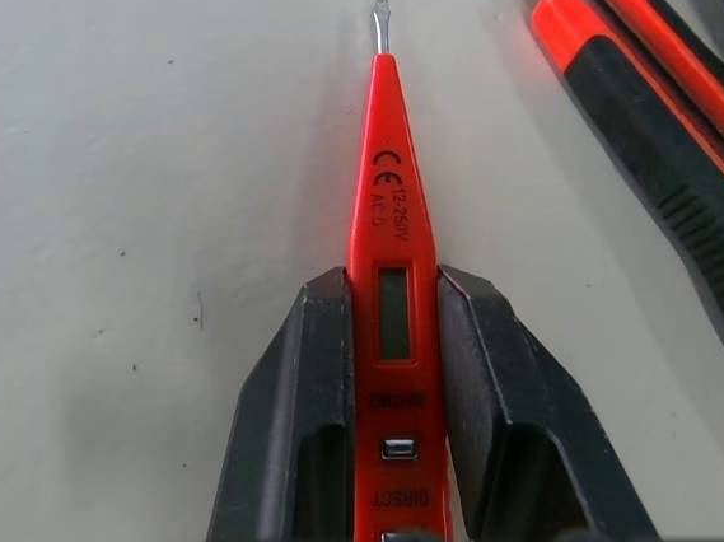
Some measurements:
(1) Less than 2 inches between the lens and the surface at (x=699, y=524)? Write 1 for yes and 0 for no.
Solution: 0
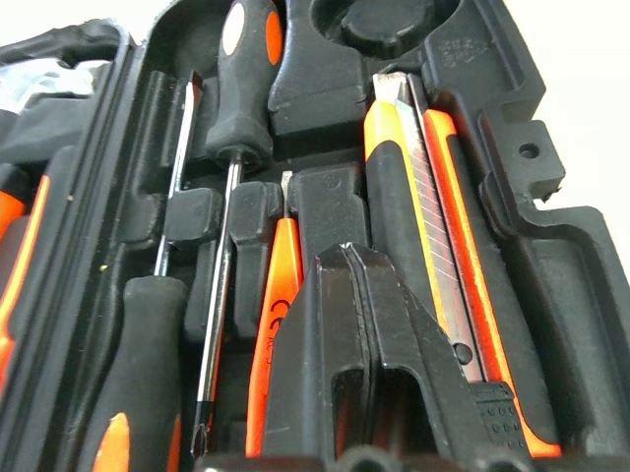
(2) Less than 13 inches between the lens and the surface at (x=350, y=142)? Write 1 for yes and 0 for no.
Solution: 1
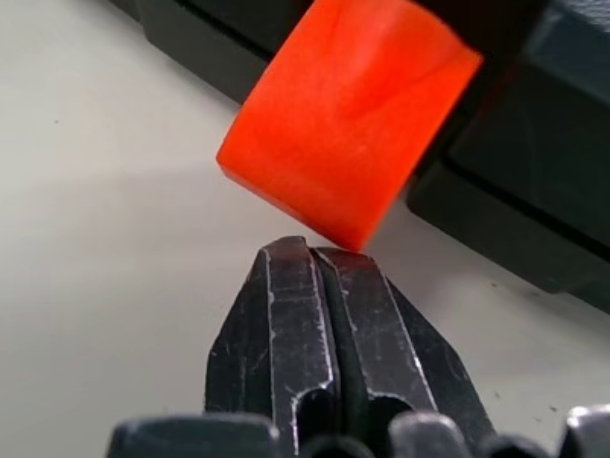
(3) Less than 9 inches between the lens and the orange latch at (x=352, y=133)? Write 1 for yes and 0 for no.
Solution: 1
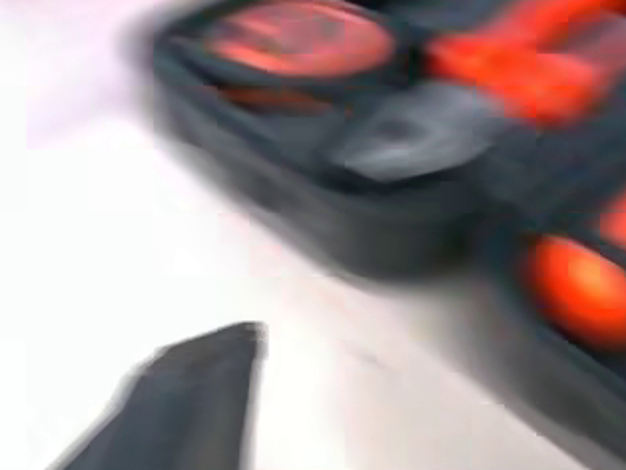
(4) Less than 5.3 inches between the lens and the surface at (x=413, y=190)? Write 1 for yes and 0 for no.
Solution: 0
